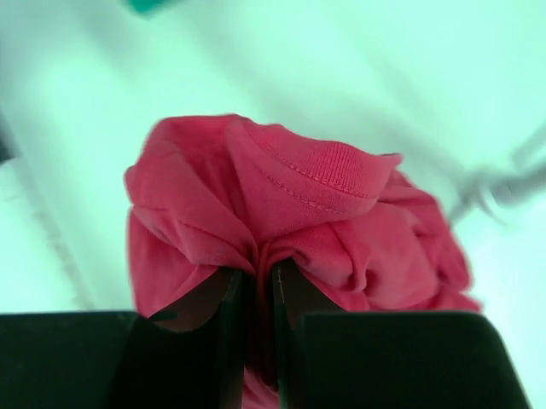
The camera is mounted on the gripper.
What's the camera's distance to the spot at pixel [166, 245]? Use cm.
14.3 cm

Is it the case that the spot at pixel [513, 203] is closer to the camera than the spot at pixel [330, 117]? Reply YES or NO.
YES

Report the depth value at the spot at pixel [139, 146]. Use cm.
40.5 cm

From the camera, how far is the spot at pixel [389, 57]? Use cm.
38.3 cm

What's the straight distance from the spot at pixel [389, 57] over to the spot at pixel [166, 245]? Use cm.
35.3 cm

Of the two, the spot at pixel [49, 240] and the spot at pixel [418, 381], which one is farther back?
the spot at pixel [49, 240]

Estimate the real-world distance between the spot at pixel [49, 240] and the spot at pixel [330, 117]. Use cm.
36.2 cm

